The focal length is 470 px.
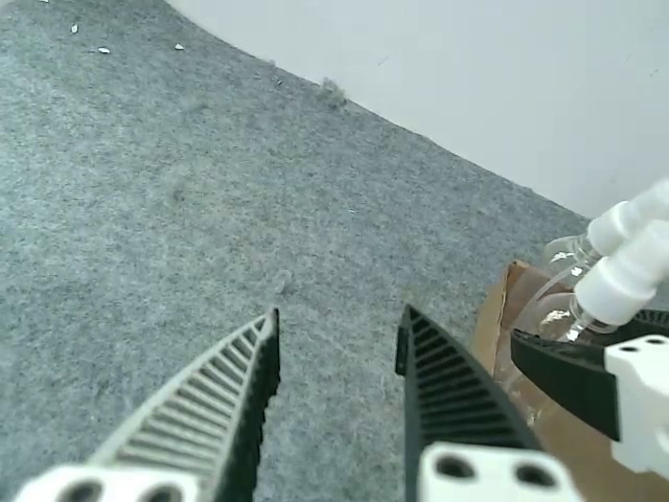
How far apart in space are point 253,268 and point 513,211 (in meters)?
0.205

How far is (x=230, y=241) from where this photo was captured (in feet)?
0.929

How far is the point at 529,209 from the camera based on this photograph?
1.188 feet

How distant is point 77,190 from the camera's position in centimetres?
28.3

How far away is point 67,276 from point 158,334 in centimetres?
5.9

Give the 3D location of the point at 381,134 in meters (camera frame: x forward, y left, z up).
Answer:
(0.376, -0.037, 0.096)

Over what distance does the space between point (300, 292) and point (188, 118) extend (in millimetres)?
165

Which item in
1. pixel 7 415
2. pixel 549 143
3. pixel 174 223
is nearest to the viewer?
pixel 7 415

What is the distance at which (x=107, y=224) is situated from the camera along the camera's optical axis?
0.272m

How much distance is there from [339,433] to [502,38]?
13.69 inches

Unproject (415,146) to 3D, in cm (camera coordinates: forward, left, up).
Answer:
(37.5, -6.5, 8.6)

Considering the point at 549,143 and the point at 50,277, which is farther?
the point at 549,143

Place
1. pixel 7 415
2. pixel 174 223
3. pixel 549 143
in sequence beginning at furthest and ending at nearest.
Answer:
1. pixel 549 143
2. pixel 174 223
3. pixel 7 415

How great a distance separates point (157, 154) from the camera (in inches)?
12.38

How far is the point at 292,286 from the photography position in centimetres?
27.2

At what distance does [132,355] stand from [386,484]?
135 millimetres

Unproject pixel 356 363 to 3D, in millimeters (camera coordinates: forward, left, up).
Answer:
(251, -12, -58)

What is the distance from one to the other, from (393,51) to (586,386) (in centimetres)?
36.0

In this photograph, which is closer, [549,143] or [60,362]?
[60,362]

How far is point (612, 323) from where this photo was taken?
200 mm

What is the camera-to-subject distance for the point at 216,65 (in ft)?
1.266

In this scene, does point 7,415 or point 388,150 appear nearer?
point 7,415

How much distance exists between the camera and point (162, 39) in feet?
1.298
